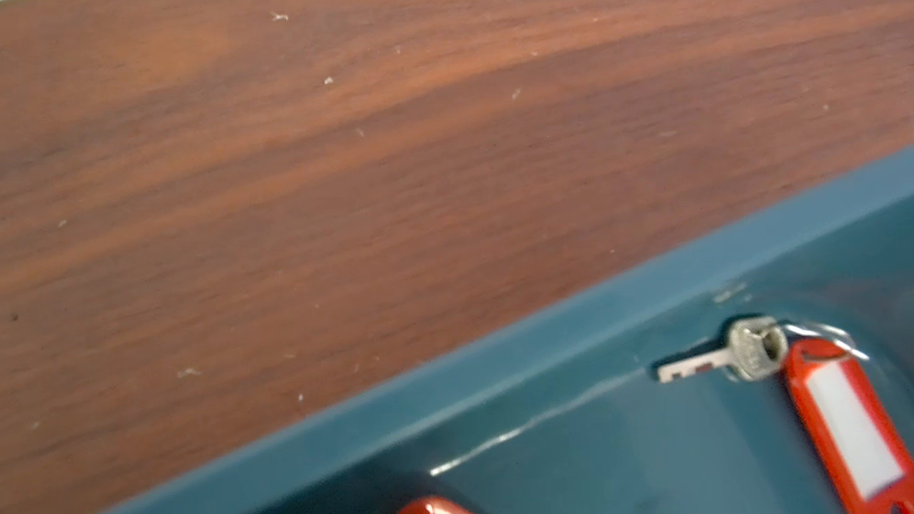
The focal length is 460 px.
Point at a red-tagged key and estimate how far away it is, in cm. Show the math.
Position in the image: (875, 475)
Edge pixels: (821, 459), (891, 422)
Apparent span = √((891 - 821)² + (459 - 422)²) = 79 px
Real span ≈ 1.9 cm
Depth = focal length × real span / apparent span = 460 × 1.9 / 79 = 11.1 cm
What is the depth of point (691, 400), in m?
0.114
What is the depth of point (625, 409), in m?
0.113
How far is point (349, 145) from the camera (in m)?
0.129
